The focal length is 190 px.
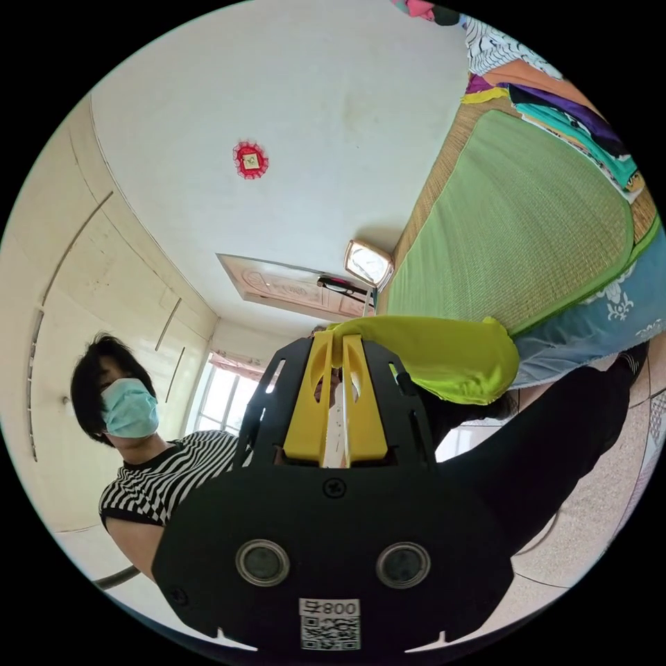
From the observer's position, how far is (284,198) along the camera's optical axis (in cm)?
110.5

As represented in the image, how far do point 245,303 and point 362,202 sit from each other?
239.0 cm

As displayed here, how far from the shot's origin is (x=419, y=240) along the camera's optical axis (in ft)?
2.77

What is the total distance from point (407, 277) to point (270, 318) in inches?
102.34

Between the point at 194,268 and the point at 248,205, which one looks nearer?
the point at 248,205

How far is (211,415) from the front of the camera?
10.939ft

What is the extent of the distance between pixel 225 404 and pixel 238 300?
2.14 m

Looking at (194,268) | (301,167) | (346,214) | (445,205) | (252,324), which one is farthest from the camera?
(252,324)

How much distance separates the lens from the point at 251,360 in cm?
344.3

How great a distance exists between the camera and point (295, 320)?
9.683 ft

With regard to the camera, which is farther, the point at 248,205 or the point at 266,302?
the point at 266,302

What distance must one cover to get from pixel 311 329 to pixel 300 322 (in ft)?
0.72

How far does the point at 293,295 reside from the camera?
244.8 cm

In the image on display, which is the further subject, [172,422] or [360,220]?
[172,422]

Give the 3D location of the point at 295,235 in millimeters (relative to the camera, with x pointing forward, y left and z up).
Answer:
(1416, 319, 814)

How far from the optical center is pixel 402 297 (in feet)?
3.22

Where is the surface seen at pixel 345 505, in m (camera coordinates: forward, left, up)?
(0.040, -0.003, -0.044)

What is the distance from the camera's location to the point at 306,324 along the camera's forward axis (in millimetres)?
3032

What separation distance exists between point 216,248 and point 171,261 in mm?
1076

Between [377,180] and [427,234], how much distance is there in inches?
18.65

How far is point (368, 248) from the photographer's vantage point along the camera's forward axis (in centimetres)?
127.5

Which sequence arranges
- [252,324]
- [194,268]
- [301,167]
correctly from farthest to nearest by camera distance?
[252,324]
[194,268]
[301,167]

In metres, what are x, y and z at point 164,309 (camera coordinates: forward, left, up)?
(2.142, 2.479, 0.398)
